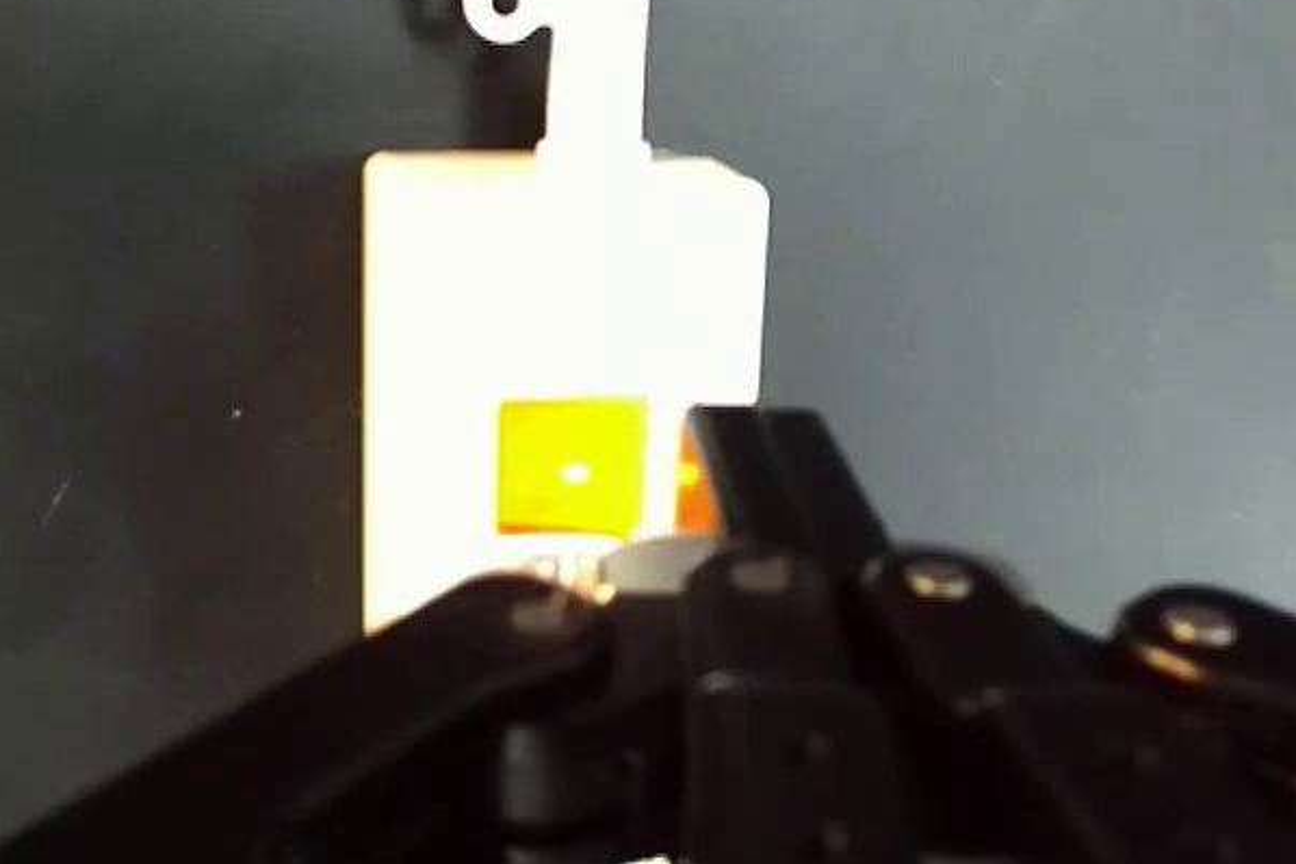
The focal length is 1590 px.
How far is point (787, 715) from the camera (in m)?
0.101
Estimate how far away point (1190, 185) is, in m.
0.265
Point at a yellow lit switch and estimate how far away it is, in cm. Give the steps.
Location: (573, 466)
Endpoints: (497, 465), (644, 468)
Apparent span = sqrt((644 - 497)^2 + (468 - 465)^2) = 147 px
Real span ≈ 1.9 cm
Distance from the camera = focal length * real span / apparent span = 1590 * 1.9 / 147 = 20.6 cm
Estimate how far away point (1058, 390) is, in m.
0.270
